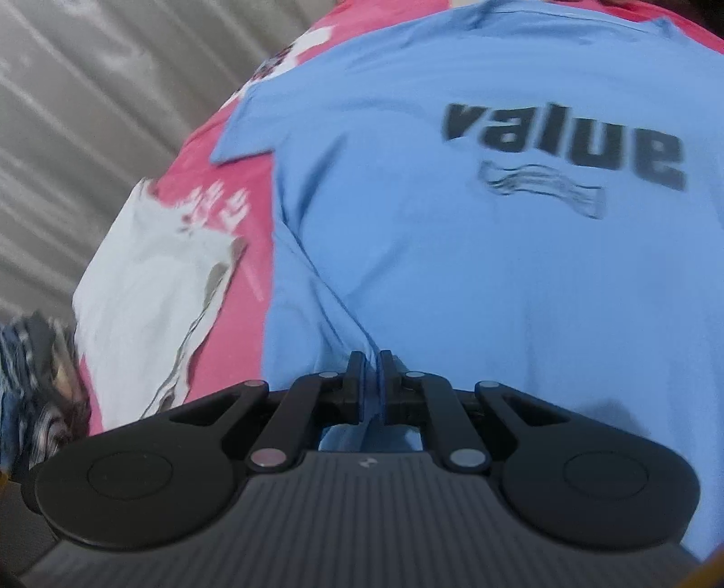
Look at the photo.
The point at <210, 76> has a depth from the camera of 103.1 centimetres.
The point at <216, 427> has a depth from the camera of 6.3 centimetres.
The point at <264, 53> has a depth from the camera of 114.1 centimetres.
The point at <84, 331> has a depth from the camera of 34.0 centimetres.
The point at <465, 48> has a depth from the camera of 26.5 centimetres.
